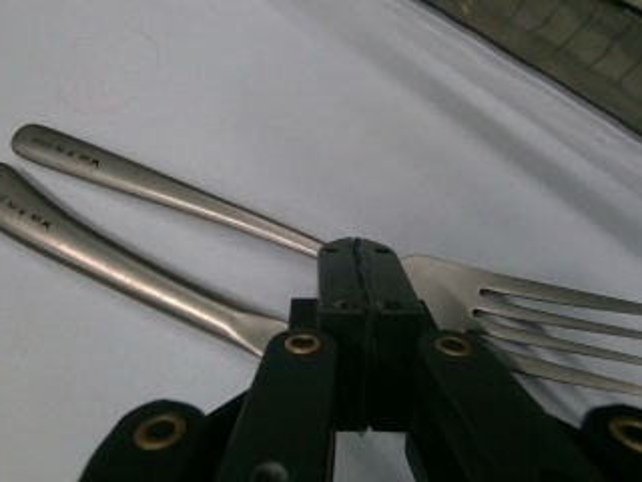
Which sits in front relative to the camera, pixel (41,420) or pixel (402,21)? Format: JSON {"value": "pixel (41,420)"}
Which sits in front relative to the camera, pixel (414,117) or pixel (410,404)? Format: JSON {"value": "pixel (410,404)"}
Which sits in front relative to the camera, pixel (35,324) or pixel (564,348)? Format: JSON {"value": "pixel (564,348)"}
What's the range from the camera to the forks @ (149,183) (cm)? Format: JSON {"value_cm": 13.4}
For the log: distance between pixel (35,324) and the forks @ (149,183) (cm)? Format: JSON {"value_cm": 5.2}
